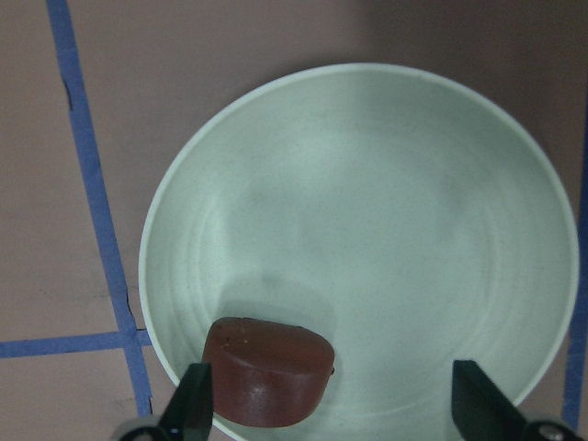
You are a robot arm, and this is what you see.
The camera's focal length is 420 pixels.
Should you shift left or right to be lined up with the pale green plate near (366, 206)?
right
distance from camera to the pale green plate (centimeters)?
20.9 cm
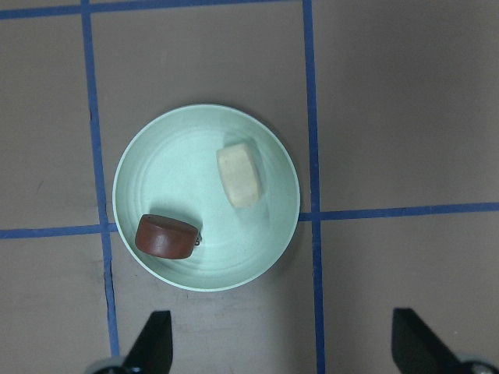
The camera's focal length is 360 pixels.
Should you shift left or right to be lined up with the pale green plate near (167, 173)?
left
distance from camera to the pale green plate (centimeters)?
40.5 cm
